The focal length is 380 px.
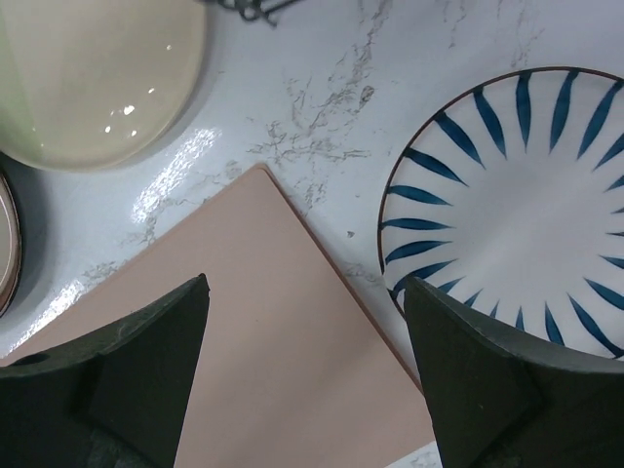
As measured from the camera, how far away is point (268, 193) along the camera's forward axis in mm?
273

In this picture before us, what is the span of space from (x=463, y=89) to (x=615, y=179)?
0.373 feet

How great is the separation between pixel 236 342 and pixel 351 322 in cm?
9.1

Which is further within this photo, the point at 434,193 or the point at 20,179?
the point at 20,179

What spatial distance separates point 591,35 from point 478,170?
105 millimetres

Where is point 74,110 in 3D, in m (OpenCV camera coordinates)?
(-0.172, -0.091, 0.275)

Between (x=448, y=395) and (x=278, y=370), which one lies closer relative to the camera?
(x=448, y=395)

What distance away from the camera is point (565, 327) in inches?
10.58

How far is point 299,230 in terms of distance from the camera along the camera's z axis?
273 millimetres

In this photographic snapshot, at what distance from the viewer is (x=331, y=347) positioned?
0.28m

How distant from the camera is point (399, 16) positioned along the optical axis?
0.25 metres

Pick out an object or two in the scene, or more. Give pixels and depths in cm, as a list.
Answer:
- pink mat (262, 341): 29.0 cm

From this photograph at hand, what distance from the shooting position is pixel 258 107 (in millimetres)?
267

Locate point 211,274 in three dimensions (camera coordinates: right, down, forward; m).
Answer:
(-0.075, 0.030, 0.289)

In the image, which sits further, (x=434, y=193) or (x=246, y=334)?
(x=246, y=334)

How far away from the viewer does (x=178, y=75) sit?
26.5 cm

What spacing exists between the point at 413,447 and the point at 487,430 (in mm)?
239

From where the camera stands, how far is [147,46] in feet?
0.86
